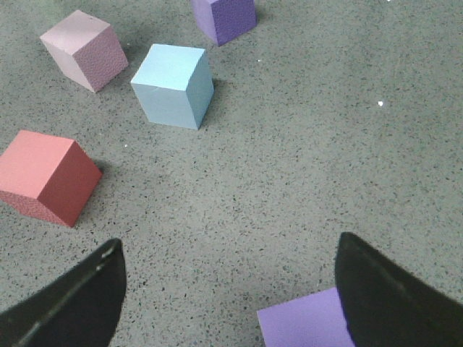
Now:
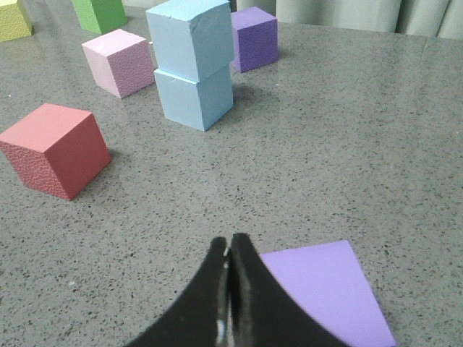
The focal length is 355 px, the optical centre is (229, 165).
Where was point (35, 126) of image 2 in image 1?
[19, 163]
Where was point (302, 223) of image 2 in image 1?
[300, 233]
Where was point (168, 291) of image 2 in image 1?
[185, 318]
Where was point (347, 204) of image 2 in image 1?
[340, 207]
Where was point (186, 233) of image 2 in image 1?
[191, 255]
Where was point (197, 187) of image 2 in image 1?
[194, 200]
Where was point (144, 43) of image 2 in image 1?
[109, 29]
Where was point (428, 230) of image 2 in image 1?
[415, 230]
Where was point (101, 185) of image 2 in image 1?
[98, 206]
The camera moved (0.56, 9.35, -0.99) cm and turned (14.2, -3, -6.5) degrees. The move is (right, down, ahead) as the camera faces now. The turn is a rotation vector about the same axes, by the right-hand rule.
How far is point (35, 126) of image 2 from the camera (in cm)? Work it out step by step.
Same point in image 1: (19, 163)
Lens distortion: small
With the camera's turn undone = (19, 163) rotated by (-14.2, 3, 6.5) degrees = (36, 228)
Disparity in y = 228 - 126 = 102 px
Pixels from centre = 228 - 165 = 63 px
Depth = (focal length · move down - pixels from centre · move ahead) / disparity = (355 · 9.35 - 63 · (-0.99)) / 102 = (3319.25 - (-62.37)) / 102 = 3381.62 / 102 = 33.2 cm
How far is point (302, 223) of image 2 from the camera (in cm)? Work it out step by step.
Same point in image 1: (300, 233)
Lens distortion: small
With the camera's turn undone = (300, 233) rotated by (-14.2, 3, 6.5) degrees = (312, 342)
Disparity in y = 342 - 223 = 119 px
Pixels from centre = 342 - 165 = 177 px
Depth = (focal length · move down - pixels from centre · move ahead) / disparity = (355 · 9.35 - 177 · (-0.99)) / 119 = (3319.25 - (-175.23)) / 119 = 3494.48 / 119 = 29.4 cm
